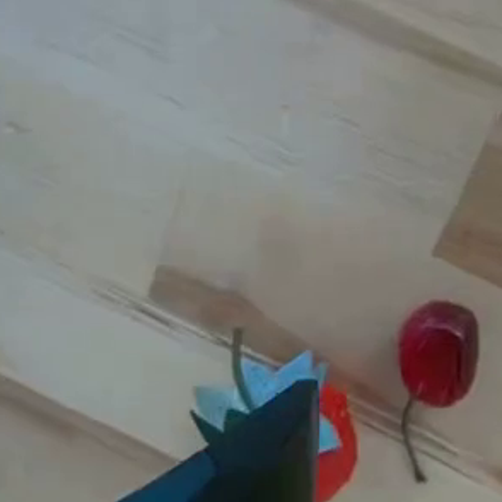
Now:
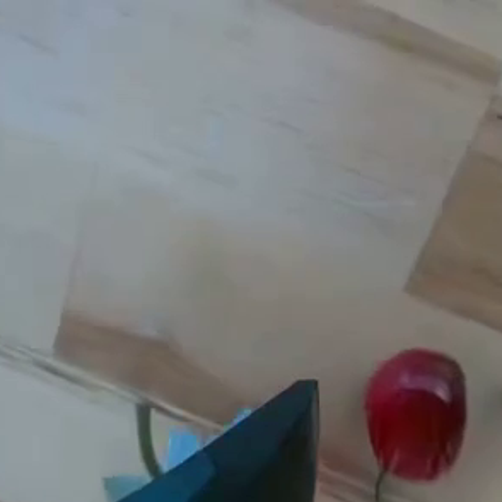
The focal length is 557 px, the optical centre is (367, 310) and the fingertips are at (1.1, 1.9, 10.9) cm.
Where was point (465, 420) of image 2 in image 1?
[477, 357]
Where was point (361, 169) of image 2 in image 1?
[399, 156]
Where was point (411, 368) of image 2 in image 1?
[435, 315]
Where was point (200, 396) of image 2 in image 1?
[263, 338]
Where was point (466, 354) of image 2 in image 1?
[480, 307]
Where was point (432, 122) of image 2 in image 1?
[459, 120]
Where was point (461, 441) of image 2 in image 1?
[474, 373]
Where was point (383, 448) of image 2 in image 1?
[410, 378]
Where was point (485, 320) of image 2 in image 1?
[497, 281]
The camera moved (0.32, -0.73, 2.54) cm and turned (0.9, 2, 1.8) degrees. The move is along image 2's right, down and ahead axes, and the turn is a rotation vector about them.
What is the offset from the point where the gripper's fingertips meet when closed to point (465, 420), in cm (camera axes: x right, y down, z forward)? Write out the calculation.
Same point in image 1: (477, 357)
Lens distortion: small
Corrected for the turn = (477, 357) rotated by (-0.9, -2, -1.8) degrees = (459, 362)
Parallax in y = 362 - 420 = -58 px
Pixels from centre = 362 - 310 = 52 px
Depth = (focal length * move down - pixels from centre * move ahead) / parallax = (557 * (-0.73) - 52 * 2.54) / (-58) = (-406.61 - 132.08) / (-58) = -538.69 / (-58) = 9.3 cm
Right of the camera = (x - centre x) * depth / focal length = (465 - 367) * 9.3 / 557 = 1.6 cm
Down from the camera = (y - centre y) * depth / focal length = (420 - 310) * 9.3 / 557 = 1.8 cm
Offset = (right, down, depth) - fingertips = (1.6, 1.8, 9.3) - (1.1, 1.9, 10.9) = (0.5, -0.1, -1.6) cm
Would closing now pinch that exact spot? yes
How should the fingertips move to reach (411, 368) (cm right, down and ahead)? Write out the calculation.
Same point in image 1: (435, 315)
Lens distortion: small
Corrected for the turn = (435, 315) rotated by (-0.9, -2, -1.8) degrees = (416, 322)
Parallax in y = 322 - 368 = -46 px
Pixels from centre = 322 - 310 = 12 px
Depth = (focal length * move down - pixels from centre * move ahead) / parallax = (557 * (-0.73) - 12 * 2.54) / (-46) = (-406.61 - 30.48) / (-46) = -437.09 / (-46) = 9.5 cm
Right of the camera = (x - centre x) * depth / focal length = (411 - 367) * 9.5 / 557 = 0.8 cm
Down from the camera = (y - centre y) * depth / focal length = (368 - 310) * 9.5 / 557 = 1.0 cm
Offset = (right, down, depth) - fingertips = (0.8, 1.0, 9.5) - (1.1, 1.9, 10.9) = (-0.3, -0.9, -1.4) cm
Would closing now pinch that exact spot? maybe
